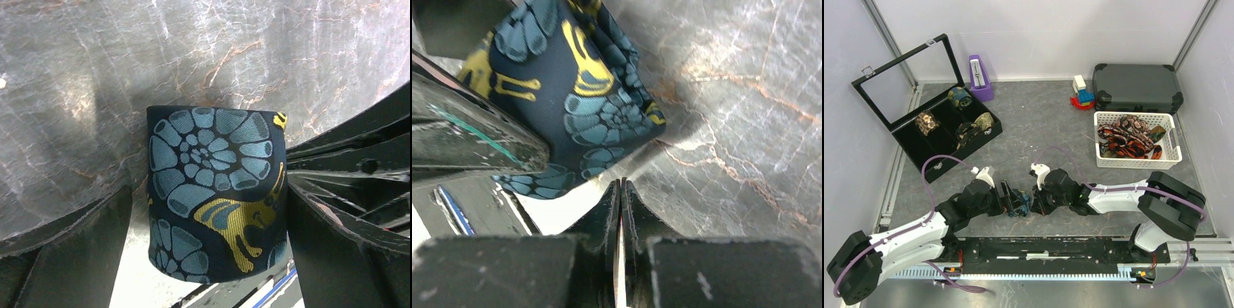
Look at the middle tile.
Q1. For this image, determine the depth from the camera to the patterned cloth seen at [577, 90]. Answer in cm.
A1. 9.7cm

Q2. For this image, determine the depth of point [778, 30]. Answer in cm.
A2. 11.7cm

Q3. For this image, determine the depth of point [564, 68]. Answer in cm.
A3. 9.5cm

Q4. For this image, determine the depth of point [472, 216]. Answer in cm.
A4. 23.7cm

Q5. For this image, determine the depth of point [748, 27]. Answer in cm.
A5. 12.3cm

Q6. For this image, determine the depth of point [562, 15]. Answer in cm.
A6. 9.3cm

